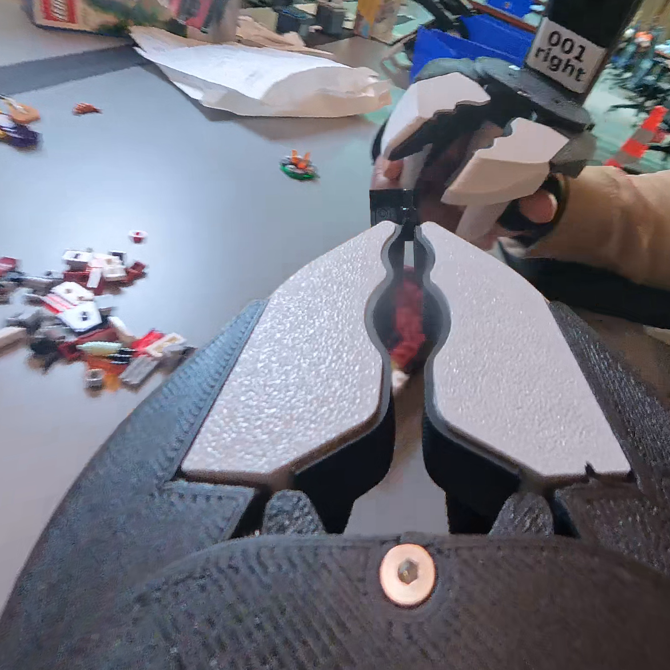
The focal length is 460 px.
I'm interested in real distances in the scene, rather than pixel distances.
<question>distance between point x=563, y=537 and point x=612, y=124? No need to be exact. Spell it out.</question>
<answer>four hundred sixty-four centimetres</answer>
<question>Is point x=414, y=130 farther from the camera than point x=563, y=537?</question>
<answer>yes</answer>
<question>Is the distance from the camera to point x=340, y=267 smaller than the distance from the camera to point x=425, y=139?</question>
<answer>yes</answer>
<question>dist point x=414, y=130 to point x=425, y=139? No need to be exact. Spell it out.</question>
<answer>one centimetre</answer>
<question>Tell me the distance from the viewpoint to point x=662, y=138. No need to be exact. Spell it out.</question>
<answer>two hundred ninety-six centimetres</answer>
